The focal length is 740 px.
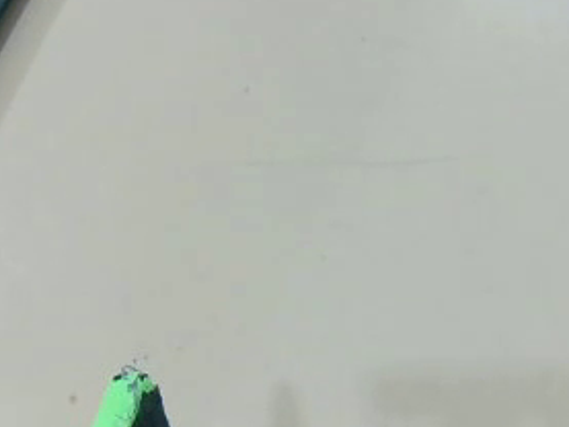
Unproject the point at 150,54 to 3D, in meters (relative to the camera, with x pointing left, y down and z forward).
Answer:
(0.060, -0.069, 0.319)

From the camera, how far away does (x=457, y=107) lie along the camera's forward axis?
0.29 m

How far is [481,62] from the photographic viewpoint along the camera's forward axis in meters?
0.30

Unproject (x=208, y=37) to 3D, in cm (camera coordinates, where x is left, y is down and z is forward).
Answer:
(3.4, -7.6, 31.8)

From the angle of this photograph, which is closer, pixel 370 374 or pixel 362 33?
pixel 370 374

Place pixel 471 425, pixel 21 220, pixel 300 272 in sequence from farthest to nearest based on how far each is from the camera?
pixel 21 220 → pixel 300 272 → pixel 471 425

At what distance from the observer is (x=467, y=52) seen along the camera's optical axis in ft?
0.98

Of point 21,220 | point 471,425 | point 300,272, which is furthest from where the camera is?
point 21,220

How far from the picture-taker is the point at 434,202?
0.28m

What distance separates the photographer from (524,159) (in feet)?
0.93

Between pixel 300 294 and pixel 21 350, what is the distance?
0.12 meters

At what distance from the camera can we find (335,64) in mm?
306

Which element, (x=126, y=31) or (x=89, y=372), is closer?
(x=89, y=372)

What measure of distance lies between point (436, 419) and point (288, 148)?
12.0 cm

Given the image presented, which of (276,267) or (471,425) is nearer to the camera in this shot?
(471,425)

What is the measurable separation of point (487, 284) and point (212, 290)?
10.5 cm

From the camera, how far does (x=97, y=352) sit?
0.28 m

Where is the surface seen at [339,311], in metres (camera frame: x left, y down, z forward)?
(-0.020, 0.037, 0.277)

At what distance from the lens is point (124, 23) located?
0.33 meters

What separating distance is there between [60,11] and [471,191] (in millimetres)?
206

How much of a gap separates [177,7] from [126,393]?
0.24m

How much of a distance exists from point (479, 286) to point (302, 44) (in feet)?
0.41

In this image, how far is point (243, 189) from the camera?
0.30 meters
